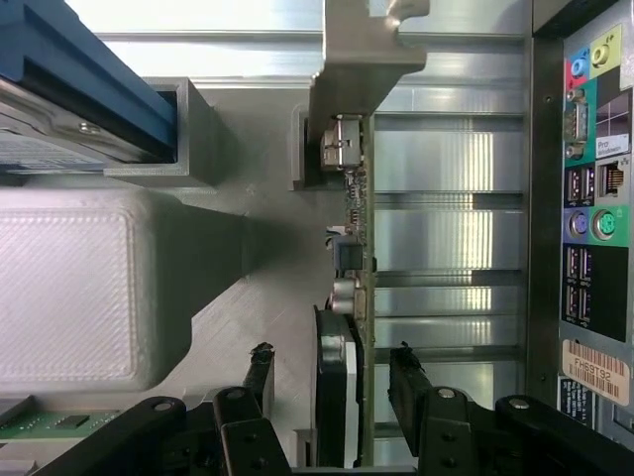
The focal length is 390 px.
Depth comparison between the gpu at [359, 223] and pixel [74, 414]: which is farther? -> pixel [74, 414]
